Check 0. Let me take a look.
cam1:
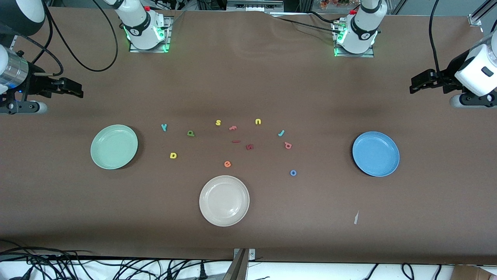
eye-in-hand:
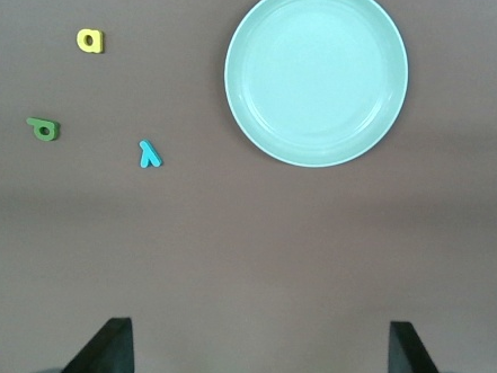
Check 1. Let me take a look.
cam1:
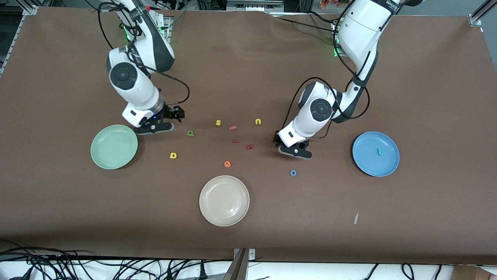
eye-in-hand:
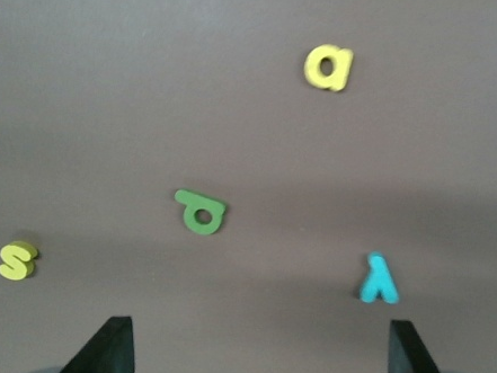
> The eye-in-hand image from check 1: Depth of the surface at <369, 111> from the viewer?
26.3 cm
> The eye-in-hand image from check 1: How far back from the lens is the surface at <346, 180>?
27.4 cm
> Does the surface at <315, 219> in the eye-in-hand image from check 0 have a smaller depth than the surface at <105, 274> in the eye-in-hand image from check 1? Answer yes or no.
No
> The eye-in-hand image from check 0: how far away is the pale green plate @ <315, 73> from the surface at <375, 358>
41.4 cm
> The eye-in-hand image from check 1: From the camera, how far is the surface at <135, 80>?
27.7 cm
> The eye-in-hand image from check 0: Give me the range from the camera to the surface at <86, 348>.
13.4 cm
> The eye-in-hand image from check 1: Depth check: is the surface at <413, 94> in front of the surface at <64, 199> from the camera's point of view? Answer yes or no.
Yes
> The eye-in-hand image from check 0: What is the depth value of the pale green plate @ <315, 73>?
48.2 cm
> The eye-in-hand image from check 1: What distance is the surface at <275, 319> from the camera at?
30.0 cm
